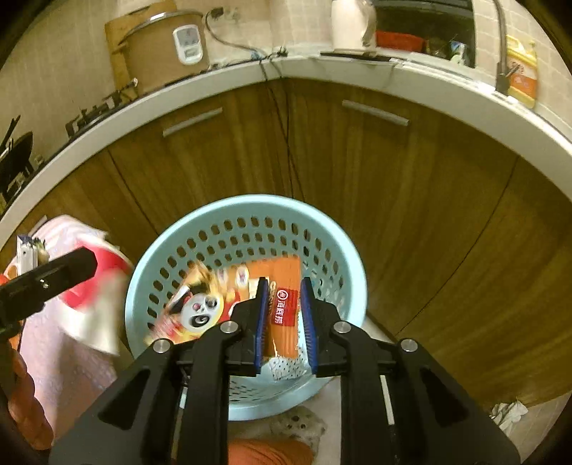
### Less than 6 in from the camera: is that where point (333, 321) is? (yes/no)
Yes

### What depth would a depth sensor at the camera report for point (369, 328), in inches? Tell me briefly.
I'd say 28.3 in.

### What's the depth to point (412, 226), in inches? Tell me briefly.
Maybe 14.9 in.

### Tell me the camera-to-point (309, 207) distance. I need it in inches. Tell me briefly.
Its depth is about 10.7 in.

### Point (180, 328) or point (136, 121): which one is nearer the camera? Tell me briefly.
Closer: point (180, 328)

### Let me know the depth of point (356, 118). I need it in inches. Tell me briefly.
Maybe 14.2 in.

